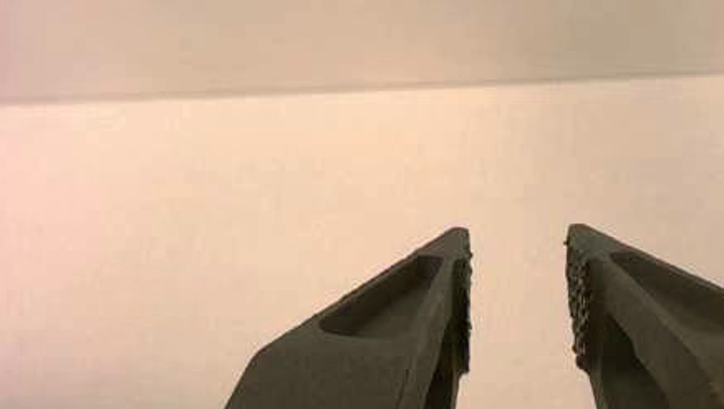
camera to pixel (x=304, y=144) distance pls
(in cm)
It's roughly 62.6 centimetres from the lens.
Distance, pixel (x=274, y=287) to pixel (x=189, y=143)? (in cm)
I get 18.5 centimetres.
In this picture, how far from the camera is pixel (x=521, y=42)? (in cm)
Roughly 56.4 centimetres from the viewpoint.
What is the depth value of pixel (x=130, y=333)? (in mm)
Close to 559 millimetres.
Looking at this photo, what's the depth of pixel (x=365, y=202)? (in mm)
Depth: 571 millimetres.
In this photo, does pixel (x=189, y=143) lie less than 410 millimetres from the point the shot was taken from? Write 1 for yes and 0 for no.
0
